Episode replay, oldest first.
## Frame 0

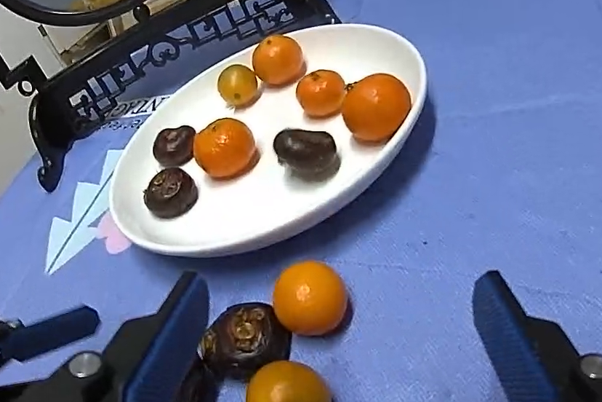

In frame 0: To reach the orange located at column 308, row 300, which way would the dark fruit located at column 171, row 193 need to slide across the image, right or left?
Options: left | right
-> right
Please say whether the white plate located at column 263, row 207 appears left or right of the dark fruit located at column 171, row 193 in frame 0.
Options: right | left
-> right
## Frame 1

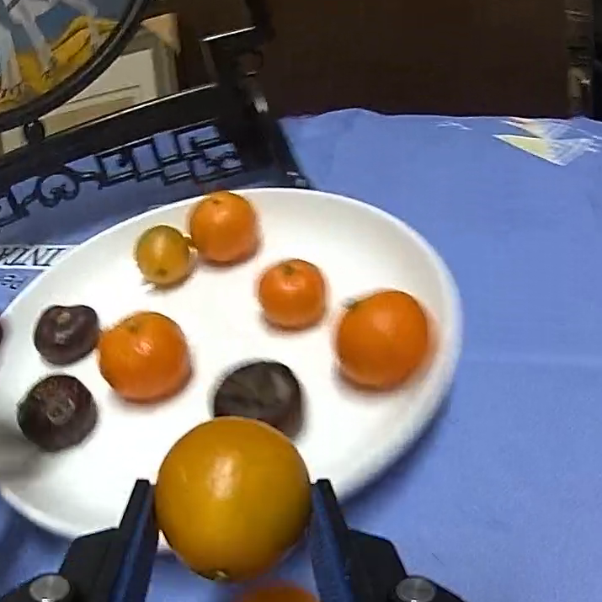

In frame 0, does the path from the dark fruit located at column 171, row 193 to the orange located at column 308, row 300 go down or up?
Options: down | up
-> down
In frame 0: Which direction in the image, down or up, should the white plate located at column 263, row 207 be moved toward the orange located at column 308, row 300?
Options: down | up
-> down
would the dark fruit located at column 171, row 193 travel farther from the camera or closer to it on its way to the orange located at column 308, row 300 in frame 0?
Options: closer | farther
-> closer
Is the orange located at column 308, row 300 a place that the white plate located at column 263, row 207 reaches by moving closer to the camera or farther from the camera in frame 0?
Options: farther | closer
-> closer
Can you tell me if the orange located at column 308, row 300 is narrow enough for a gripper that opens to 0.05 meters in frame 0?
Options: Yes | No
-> Yes
